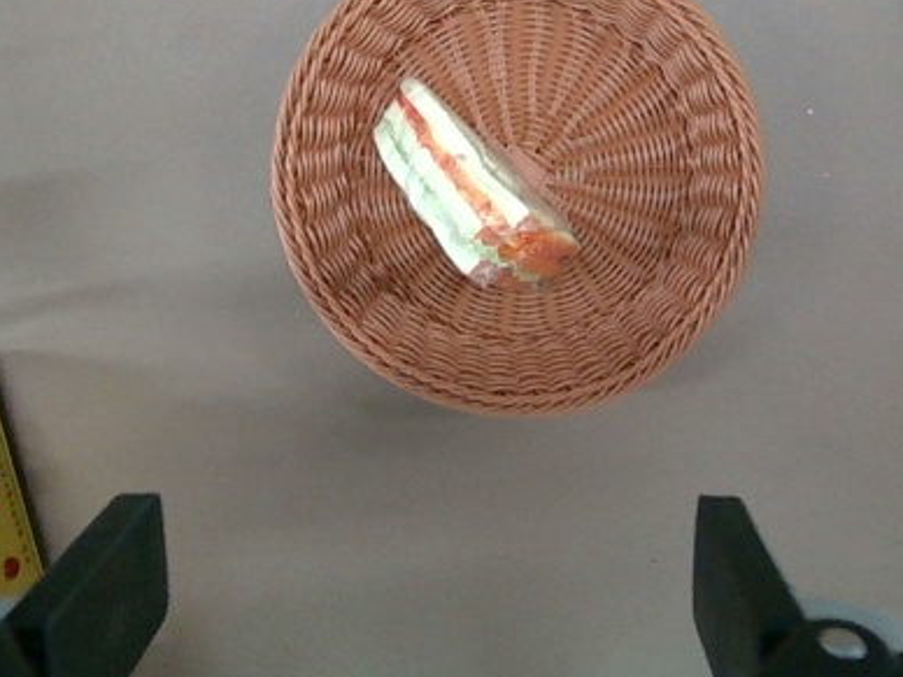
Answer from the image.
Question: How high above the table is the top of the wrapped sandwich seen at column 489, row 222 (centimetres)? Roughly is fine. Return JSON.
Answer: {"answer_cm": 13}

